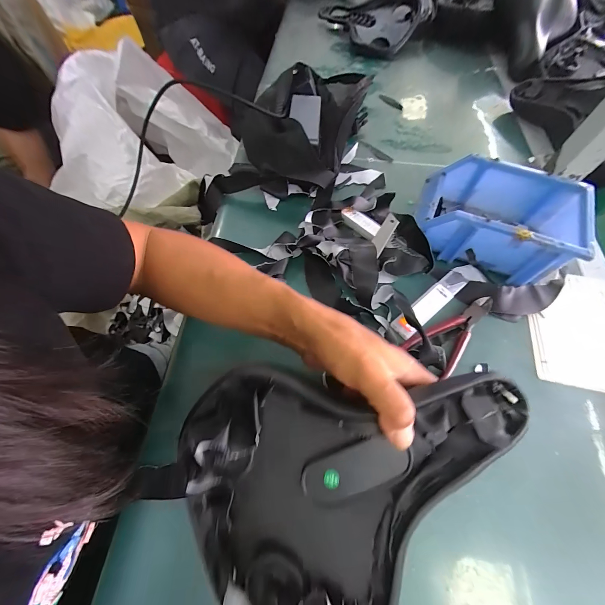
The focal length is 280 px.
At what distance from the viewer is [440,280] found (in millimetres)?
347

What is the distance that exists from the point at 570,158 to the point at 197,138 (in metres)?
1.11

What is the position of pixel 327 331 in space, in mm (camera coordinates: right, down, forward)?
(18, 21, 204)

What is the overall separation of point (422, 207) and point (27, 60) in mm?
1513

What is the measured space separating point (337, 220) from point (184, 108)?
3.417 feet

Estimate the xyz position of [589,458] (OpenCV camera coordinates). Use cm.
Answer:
(27.3, 14.9, 27.4)

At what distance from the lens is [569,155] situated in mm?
424

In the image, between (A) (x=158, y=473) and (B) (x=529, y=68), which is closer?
(A) (x=158, y=473)

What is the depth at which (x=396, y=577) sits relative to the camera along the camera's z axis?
0.532 feet

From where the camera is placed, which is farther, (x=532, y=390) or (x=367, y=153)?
(x=367, y=153)

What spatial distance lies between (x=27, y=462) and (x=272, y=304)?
165mm

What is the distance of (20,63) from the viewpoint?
1.00 metres

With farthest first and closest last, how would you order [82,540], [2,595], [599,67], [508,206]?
[599,67] → [508,206] → [82,540] → [2,595]

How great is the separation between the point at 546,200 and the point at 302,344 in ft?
1.27

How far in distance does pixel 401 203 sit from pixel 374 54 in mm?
507

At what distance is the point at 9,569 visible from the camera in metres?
0.14

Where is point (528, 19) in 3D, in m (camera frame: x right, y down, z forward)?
(0.493, -0.619, 0.620)

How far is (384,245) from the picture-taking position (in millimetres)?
371

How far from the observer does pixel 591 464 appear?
0.890ft

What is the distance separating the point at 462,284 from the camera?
0.35 m

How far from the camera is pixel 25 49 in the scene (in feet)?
3.25

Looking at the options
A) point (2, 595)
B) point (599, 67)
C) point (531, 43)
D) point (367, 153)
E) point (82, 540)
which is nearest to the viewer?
point (2, 595)

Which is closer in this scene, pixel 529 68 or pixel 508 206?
pixel 508 206
